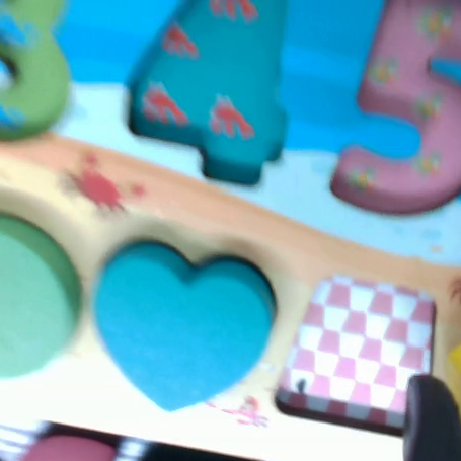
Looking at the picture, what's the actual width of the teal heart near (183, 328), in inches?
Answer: 1.3 inches
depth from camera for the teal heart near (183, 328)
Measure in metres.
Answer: 0.114 metres
